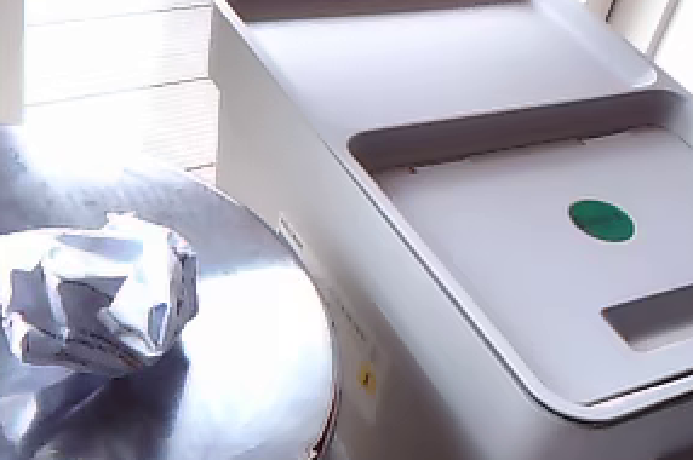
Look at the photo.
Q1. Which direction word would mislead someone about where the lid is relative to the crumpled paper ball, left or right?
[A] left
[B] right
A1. [A] left

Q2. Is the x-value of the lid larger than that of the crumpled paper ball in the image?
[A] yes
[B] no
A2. [A] yes

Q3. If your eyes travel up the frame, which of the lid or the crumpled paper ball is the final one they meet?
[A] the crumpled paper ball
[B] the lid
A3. [B] the lid

